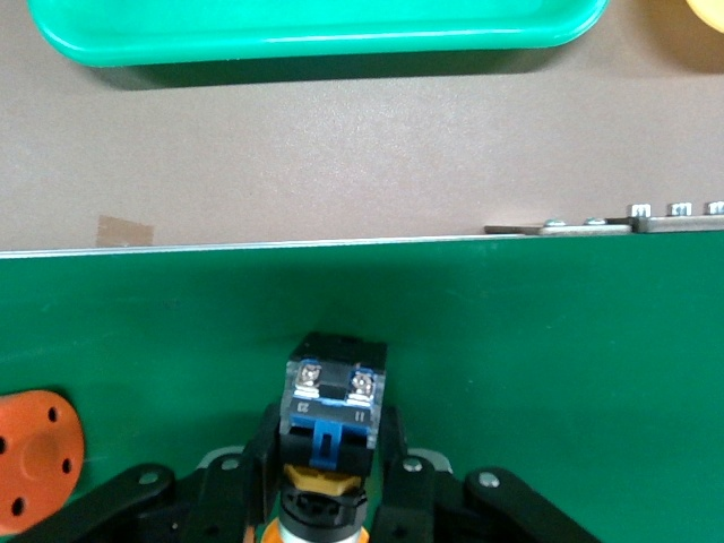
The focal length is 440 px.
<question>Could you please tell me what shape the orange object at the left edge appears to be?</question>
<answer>It appears to be round, like a disc, with small holes in it.</answer>
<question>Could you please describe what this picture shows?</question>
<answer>A black gripper is around a black and blue electrical-looking part with screw terminals above a green surface, with an orange disc-like object to the left and part of a green tray at the top.</answer>
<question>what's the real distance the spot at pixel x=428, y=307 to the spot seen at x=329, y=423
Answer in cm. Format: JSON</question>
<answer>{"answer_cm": 5.5}</answer>
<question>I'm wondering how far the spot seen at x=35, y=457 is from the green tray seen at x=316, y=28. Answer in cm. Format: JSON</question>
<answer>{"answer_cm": 20.0}</answer>
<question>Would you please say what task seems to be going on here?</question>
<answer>The gripper seems to be grasping or handling a small electrical-looking component.</answer>
